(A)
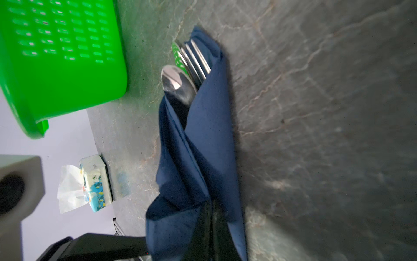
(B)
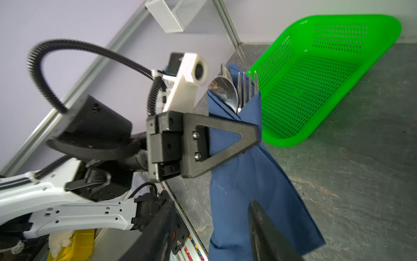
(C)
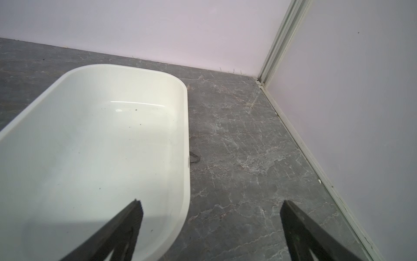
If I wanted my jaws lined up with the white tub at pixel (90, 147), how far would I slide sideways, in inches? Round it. 6 left
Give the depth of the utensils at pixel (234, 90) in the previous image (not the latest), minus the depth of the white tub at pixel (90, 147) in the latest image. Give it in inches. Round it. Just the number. -2
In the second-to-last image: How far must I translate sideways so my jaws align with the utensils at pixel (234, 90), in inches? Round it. 1 right
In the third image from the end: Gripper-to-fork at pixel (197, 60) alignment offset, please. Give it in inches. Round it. 0 left; 3 up
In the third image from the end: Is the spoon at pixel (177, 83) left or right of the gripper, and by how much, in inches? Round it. 1 left
